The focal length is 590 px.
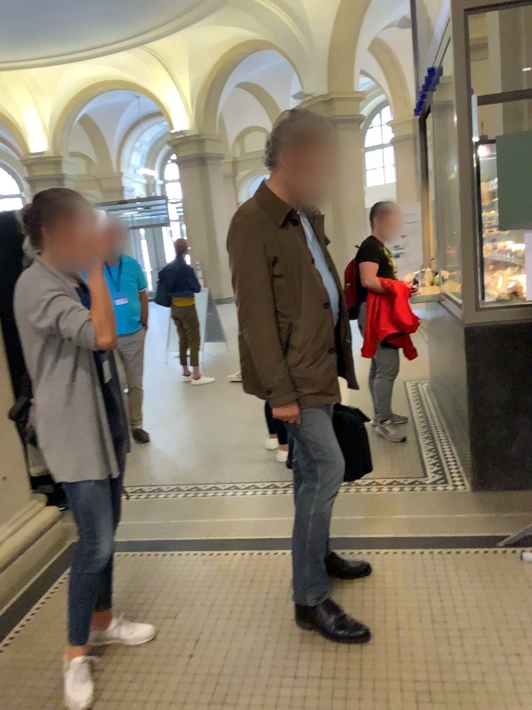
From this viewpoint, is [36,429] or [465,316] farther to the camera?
[465,316]

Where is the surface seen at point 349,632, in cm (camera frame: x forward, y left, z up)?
(216, -30, -102)

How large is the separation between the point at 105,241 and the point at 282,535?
70.1 inches

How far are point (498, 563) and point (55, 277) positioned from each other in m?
2.17

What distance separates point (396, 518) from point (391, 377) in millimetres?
1463

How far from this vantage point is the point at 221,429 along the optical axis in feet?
16.0

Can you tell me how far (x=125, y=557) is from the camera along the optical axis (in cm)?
293

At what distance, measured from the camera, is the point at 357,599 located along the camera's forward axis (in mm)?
2410

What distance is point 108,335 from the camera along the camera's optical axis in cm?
187

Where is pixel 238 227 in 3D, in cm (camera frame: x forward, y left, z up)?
(213, 10, 45)

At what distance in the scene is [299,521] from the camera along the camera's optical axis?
225cm

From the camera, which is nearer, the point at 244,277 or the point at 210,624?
the point at 244,277

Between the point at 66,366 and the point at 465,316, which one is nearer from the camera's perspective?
the point at 66,366

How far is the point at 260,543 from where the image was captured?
9.50ft

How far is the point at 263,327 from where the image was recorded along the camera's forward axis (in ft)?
7.02

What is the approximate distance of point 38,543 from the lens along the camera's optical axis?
2.95 metres

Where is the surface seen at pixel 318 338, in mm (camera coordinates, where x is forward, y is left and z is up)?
(2197, -193, 54)

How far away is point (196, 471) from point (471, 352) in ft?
6.47

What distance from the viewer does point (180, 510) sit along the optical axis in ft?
11.2

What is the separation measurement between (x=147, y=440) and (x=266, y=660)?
259 centimetres

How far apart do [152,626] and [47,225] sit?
1594 millimetres

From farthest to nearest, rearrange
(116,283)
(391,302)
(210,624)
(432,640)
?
(391,302) > (210,624) > (432,640) > (116,283)

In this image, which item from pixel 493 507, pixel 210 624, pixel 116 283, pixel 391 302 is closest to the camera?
pixel 116 283
